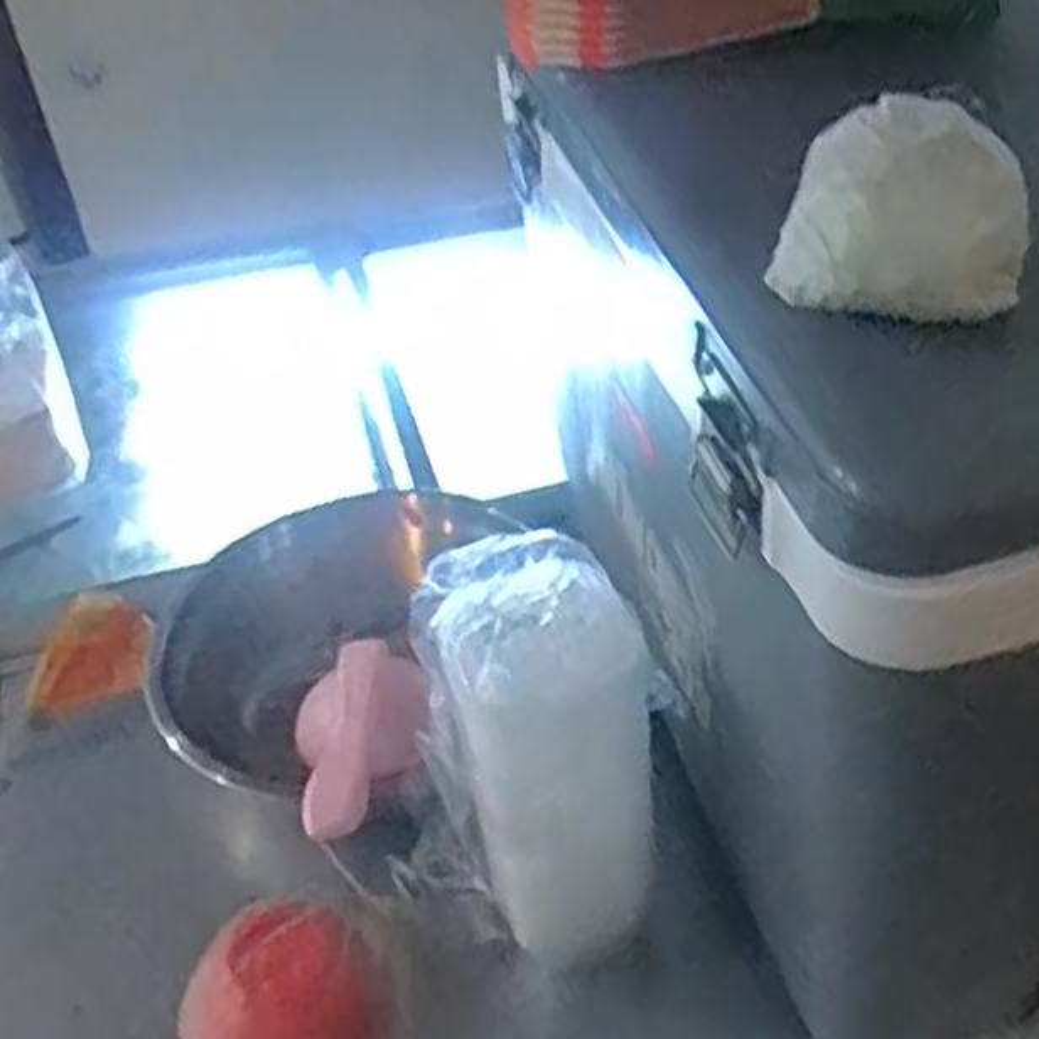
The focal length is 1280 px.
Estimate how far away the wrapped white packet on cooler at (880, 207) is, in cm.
42.6
